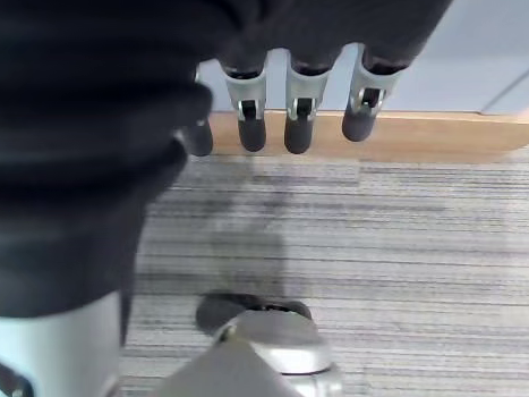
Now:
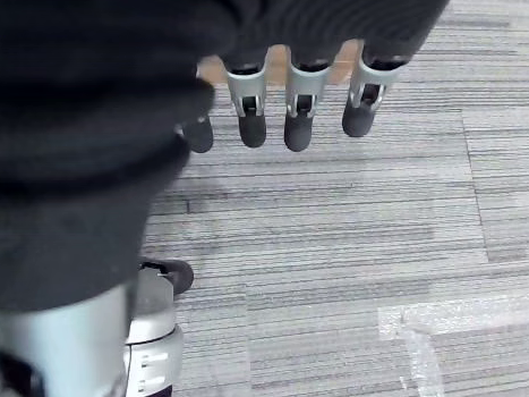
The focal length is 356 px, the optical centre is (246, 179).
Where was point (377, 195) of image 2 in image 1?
[524, 297]
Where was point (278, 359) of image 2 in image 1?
out of view
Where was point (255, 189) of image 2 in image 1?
[382, 278]
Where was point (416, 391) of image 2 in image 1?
out of view
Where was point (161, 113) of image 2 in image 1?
on the gripper
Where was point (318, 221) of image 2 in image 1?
[453, 321]
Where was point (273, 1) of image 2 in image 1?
on the gripper
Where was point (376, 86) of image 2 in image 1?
on the gripper
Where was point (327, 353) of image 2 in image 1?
out of view
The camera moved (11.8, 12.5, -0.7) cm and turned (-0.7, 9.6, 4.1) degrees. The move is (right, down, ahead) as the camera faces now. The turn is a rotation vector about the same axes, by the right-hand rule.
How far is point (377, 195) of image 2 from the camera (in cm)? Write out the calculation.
Match in image 1: (524, 297)
Lens distortion: small
With the camera's turn undone = (524, 297) rotated by (0.7, -9.6, -4.1) degrees = (444, 264)
Parallax in y = 264 − 195 = 69 px
Pixels from centre = 264 − 179 = 85 px
Depth = (focal length × move down − pixels from centre × move ahead) ÷ parallax = (356 × 12.5 − 85 × (-0.7)) ÷ 69 = (4450 − (-59.5)) ÷ 69 = 4509.5 ÷ 69 = 65.4 cm
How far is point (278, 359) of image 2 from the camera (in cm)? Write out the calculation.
Match in image 1: out of view, so can't triangulate
Depth ≈ 57.4 cm
